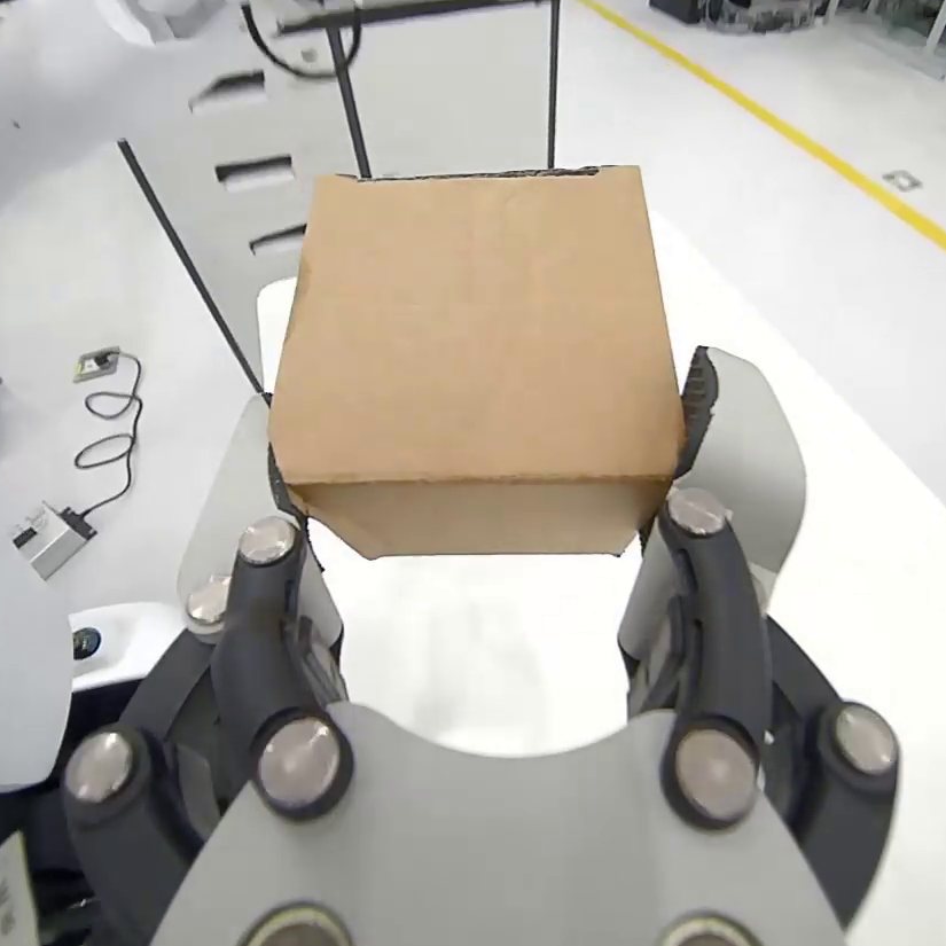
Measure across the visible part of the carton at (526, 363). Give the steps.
Actual size ≈ 7.8 cm
Edges: (279, 373), (673, 358)
Apparent size = √((673 − 279)² + (373 − 358)²) = 394 px
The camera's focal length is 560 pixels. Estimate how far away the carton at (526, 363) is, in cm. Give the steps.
Depth = focal length × actual size ÷ apparent size = 560 × 7.8 ÷ 394 = 11.1 cm
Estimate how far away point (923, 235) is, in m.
1.872
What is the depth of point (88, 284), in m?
1.913
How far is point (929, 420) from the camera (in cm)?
137.0
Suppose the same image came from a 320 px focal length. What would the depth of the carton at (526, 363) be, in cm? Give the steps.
Depth = focal length × actual size ÷ apparent size = 320 × 7.8 ÷ 394 = 6.3 cm
